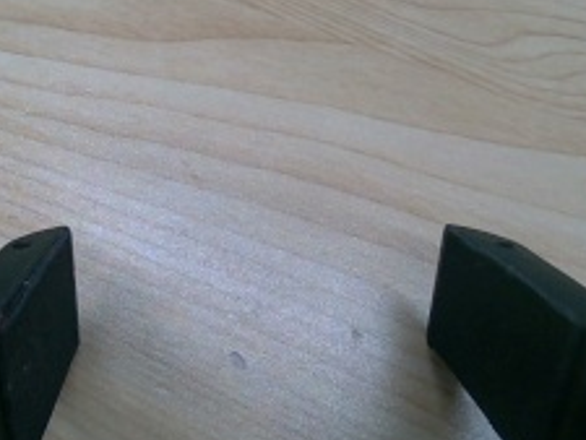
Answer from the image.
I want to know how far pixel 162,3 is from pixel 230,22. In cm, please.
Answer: 1.9 cm
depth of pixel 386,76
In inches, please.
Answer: 5.6 in
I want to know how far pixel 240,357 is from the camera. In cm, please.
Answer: 10.2 cm
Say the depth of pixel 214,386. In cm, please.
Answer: 9.9 cm
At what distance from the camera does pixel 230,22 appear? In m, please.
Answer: 0.147 m
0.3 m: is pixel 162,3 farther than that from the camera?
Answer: No
